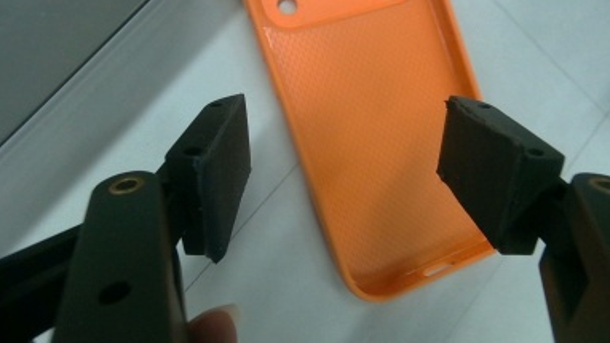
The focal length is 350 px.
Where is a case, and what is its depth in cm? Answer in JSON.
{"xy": [369, 80], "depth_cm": 13.7}
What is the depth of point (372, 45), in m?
0.139
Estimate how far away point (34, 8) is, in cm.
11.9
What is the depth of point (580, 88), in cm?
15.7
